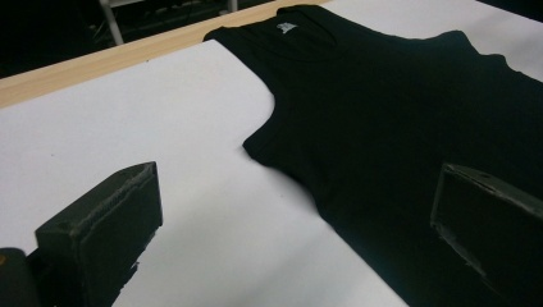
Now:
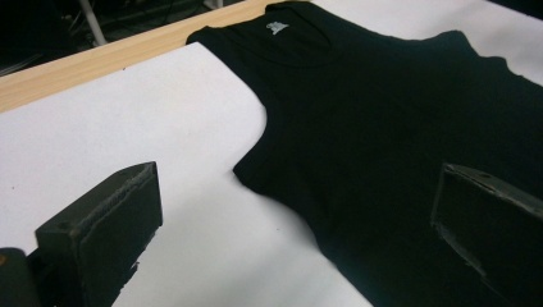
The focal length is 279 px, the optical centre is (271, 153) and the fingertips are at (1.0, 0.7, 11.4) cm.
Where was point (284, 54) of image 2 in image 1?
[293, 50]
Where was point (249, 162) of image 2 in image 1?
[257, 139]
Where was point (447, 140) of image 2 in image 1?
[445, 127]
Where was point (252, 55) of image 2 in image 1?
[263, 51]
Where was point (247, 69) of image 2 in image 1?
[258, 62]
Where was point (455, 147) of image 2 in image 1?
[452, 134]
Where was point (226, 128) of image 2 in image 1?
[237, 111]
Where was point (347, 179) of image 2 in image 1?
[347, 156]
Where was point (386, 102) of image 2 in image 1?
[386, 93]
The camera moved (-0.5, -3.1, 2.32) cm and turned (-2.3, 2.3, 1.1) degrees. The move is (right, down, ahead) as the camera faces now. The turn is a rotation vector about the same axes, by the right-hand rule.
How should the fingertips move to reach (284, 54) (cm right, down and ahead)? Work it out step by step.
In image 1: (293, 50)
Lens distortion: small
With the camera's turn undone = (293, 50) rotated by (2.3, -2.3, -1.1) degrees = (280, 37)
Disparity in y = 37 - 54 = -17 px
Pixels from centre = 37 - 153 = -116 px
Depth = (focal length × move down - pixels from centre × move ahead) / disparity = (279 × (-3.1) - (-116) × 2.32) / (-17) = (-864.9 - (-269.12)) / (-17) = -595.78 / (-17) = 35.0 cm
Right of the camera ≈ 1.7 cm
Down from the camera ≈ -12.6 cm
Offset = (right, down, depth) - fingertips = (1.7, -12.6, 35.0) - (1.0, 0.7, 11.4) = (0.7, -13.3, 23.6) cm
If I closed now, would that point be between the fingertips? no
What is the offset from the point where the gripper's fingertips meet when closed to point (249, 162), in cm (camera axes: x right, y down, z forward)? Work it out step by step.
In image 1: (257, 139)
Lens distortion: small
With the camera's turn undone = (257, 139) rotated by (2.3, -2.3, -1.1) degrees = (245, 128)
Disparity in y = 128 - 162 = -34 px
Pixels from centre = 128 - 153 = -25 px
Depth = (focal length × move down - pixels from centre × move ahead) / disparity = (279 × (-3.1) - (-25) × 2.32) / (-34) = (-864.9 - (-58)) / (-34) = -806.9 / (-34) = 23.7 cm
Right of the camera = (x - centre x) × depth / focal length = (249 - 271) × 23.7 / 279 = -1.9 cm
Down from the camera = (y - centre y) × depth / focal length = (162 - 153) × 23.7 / 279 = 0.8 cm
Offset = (right, down, depth) - fingertips = (-1.9, 0.8, 23.7) - (1.0, 0.7, 11.4) = (-2.9, 0.1, 12.3) cm
If I closed now, would that point be between the fingertips? no
